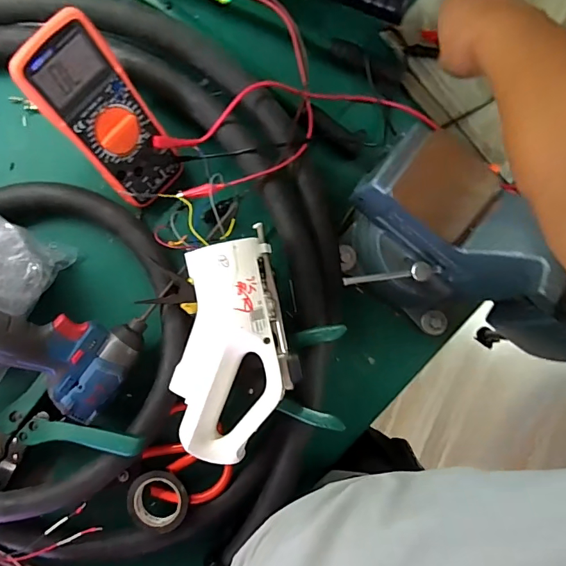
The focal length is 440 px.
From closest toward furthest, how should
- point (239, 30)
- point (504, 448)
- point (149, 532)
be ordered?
point (149, 532)
point (239, 30)
point (504, 448)

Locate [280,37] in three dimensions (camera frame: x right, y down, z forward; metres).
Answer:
(-0.007, -0.264, 0.528)

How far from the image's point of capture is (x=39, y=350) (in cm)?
39.4

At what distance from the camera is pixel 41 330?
0.40m

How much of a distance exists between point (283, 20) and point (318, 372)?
0.38 meters

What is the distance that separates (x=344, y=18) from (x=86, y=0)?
0.891ft

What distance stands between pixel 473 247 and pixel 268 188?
0.20 meters

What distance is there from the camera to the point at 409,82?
0.57 meters

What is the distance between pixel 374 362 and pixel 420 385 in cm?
93.5

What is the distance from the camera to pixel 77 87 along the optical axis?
0.41 meters

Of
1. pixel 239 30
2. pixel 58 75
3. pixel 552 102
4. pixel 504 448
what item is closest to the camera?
pixel 552 102

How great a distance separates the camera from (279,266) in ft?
1.69

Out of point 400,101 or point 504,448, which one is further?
point 504,448

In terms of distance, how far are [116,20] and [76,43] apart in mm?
84

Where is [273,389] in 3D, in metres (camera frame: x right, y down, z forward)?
(-0.010, 0.109, 0.427)

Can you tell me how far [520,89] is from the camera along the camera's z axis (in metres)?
0.34

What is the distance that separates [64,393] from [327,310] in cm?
28.8

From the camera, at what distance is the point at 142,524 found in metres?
0.44

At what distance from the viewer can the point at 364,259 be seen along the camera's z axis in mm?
515

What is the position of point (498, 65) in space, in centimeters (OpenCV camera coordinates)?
(15.6, -15.5, 36.9)

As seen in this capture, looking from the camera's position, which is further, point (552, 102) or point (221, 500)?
point (221, 500)

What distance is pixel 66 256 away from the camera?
471mm

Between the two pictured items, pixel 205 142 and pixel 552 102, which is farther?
pixel 205 142
